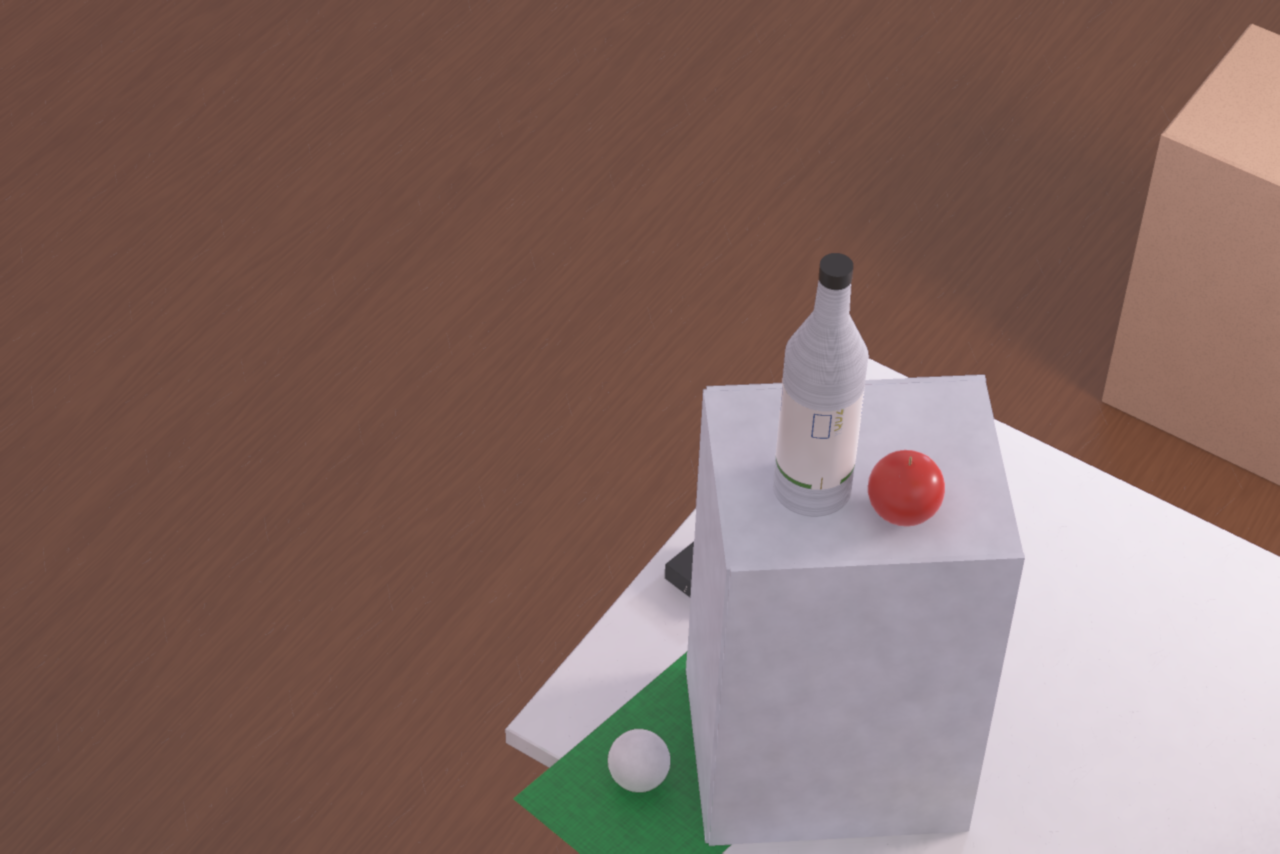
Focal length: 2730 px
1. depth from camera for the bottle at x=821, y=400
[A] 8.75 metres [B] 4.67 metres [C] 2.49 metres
C
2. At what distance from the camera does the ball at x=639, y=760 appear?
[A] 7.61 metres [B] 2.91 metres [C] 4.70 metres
B
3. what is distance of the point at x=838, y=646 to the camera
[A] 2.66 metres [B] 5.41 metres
A
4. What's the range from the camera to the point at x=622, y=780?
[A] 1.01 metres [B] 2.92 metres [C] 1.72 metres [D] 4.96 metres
B
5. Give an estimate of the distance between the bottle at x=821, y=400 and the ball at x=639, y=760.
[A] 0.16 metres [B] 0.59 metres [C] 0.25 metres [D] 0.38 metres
B
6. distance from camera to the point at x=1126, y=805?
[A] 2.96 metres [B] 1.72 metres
A
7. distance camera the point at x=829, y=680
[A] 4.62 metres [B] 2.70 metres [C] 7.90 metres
B
